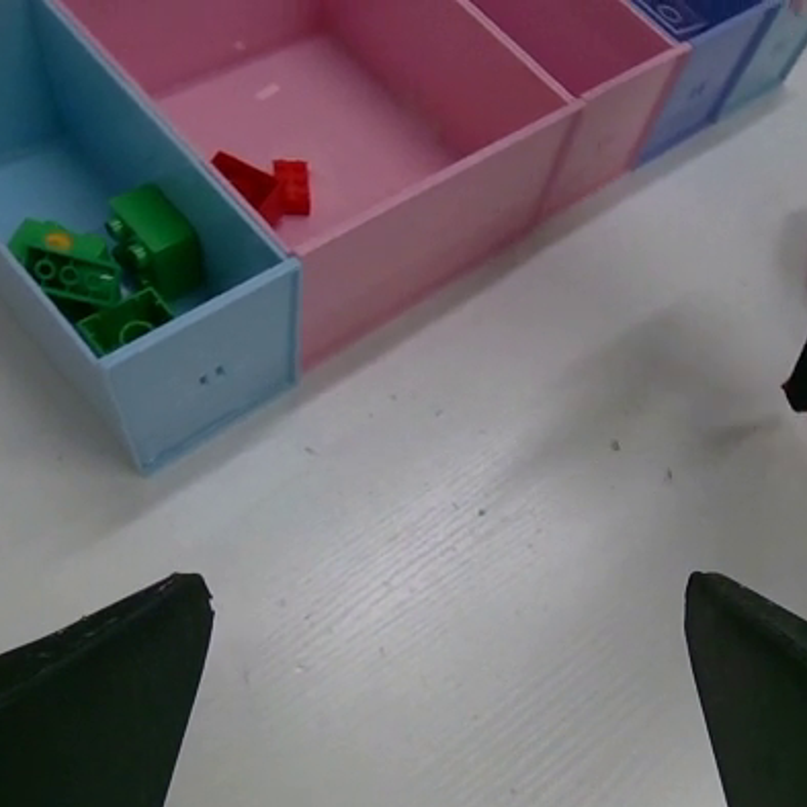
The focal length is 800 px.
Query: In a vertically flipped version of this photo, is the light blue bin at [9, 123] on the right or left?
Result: Left
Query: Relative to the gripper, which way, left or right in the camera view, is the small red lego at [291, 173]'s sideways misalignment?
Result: Left
